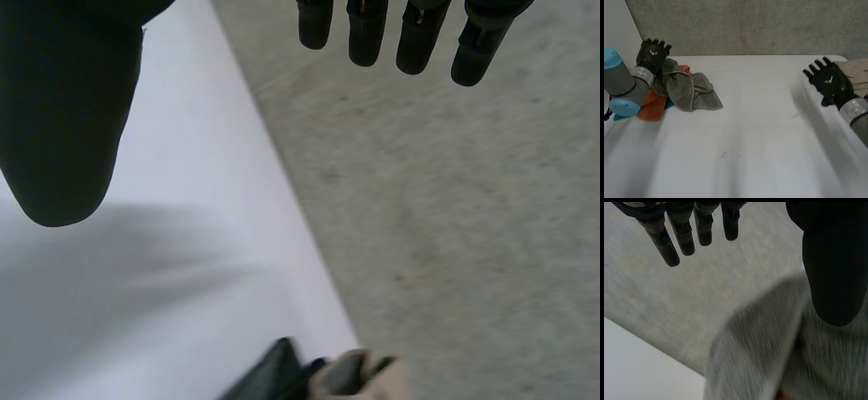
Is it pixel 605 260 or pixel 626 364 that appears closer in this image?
pixel 626 364

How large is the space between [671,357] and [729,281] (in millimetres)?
300

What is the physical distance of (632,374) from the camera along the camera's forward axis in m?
0.361

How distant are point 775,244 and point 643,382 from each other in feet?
1.731

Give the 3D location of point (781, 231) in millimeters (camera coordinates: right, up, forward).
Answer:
(147, 231, 524)

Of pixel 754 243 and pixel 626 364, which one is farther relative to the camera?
pixel 754 243

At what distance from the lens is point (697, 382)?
0.461 metres

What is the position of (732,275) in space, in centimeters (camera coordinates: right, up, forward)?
(-1.2, 8.6, 51.2)

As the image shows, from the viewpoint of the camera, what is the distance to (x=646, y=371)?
1.210 feet

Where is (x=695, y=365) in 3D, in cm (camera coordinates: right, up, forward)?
(-13.4, -20.5, 52.3)

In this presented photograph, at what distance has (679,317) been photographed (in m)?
0.499

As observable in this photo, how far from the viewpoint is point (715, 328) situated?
52.2cm

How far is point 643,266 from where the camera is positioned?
467mm

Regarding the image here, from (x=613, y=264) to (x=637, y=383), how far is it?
1.076ft

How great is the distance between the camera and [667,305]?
1.607 feet

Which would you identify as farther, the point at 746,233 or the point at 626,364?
the point at 746,233

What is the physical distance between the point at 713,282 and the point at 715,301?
0.061 meters

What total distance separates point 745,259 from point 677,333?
315mm

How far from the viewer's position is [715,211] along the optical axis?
0.483 metres

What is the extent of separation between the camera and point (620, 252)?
0.453m

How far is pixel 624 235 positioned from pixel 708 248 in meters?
0.234
